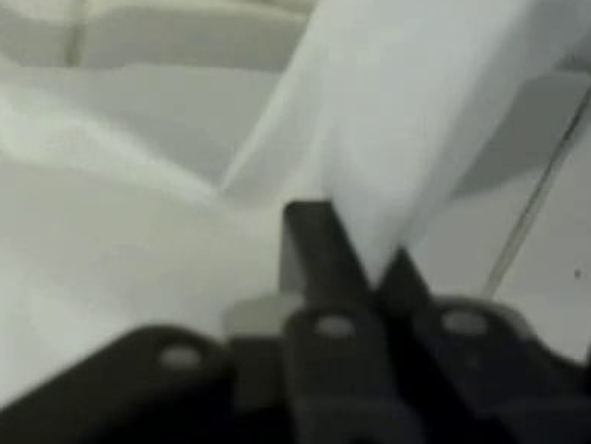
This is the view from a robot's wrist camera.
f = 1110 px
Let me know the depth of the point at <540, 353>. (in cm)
13 cm
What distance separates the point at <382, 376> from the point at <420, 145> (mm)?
54 mm
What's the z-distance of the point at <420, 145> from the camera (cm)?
16 cm
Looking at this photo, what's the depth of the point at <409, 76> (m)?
0.16 m
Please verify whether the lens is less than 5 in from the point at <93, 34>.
No
